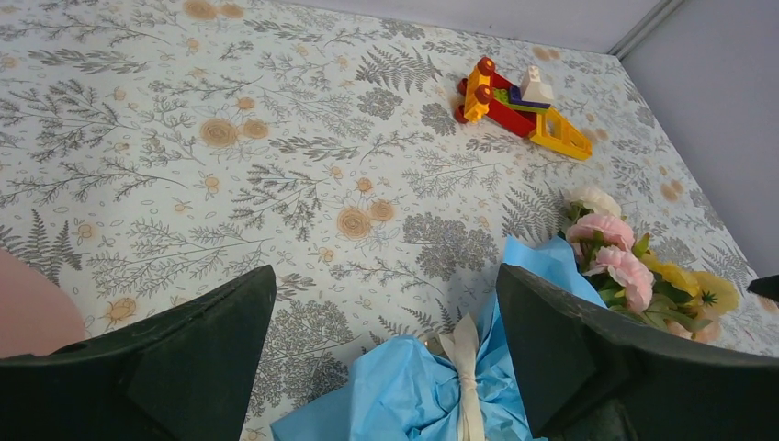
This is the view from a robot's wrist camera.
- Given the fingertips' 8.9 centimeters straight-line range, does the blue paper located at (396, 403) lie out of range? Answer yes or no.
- yes
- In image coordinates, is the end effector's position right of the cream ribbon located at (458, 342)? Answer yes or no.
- no
